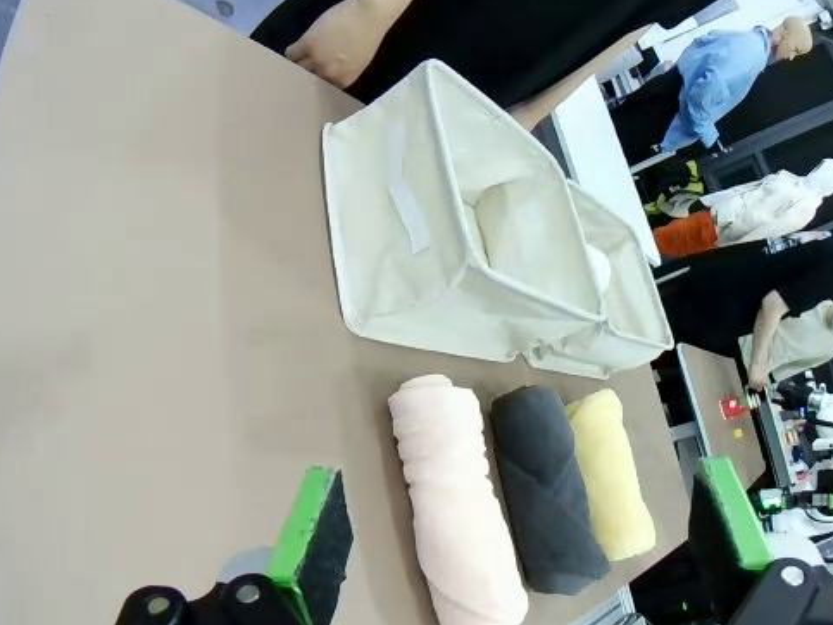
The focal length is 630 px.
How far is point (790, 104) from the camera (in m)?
3.900
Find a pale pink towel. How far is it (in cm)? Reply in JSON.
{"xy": [456, 503], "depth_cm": 45.8}
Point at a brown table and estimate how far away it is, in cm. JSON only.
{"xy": [114, 315], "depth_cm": 32.2}
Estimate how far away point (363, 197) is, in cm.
53.2
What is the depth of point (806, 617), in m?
0.089
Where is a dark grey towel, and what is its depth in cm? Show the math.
Pixel: (544, 484)
Edges: (515, 390), (573, 594)
Size in pixels = √((573 − 515)² + (594 − 390)²) = 212 px
Actual size ≈ 21.1 cm
Depth = focal length × actual size / size in pixels = 630 × 21.1 / 212 = 62.7 cm
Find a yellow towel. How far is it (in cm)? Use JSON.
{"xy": [609, 470], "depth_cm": 73.5}
